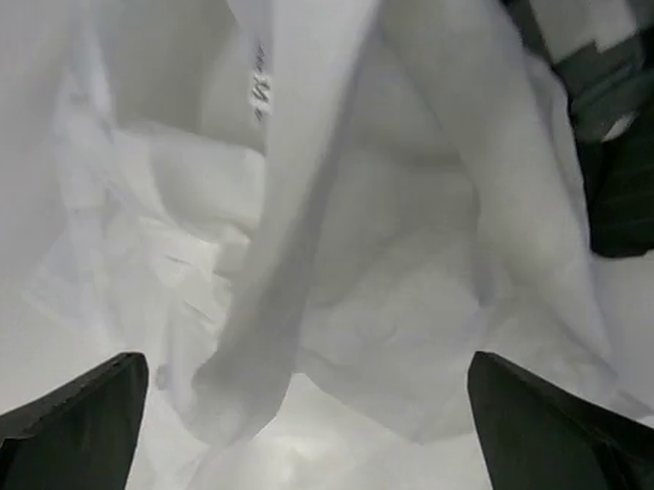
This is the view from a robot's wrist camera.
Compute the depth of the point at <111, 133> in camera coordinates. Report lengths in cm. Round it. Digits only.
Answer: 21
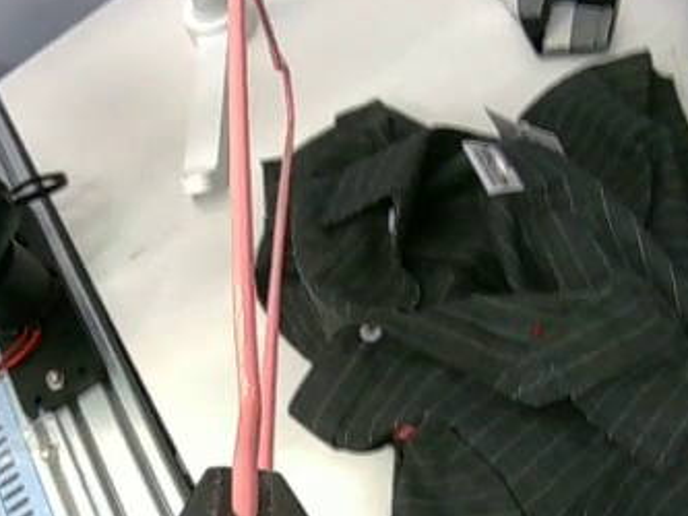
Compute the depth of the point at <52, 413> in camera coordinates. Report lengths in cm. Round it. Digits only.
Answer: 56
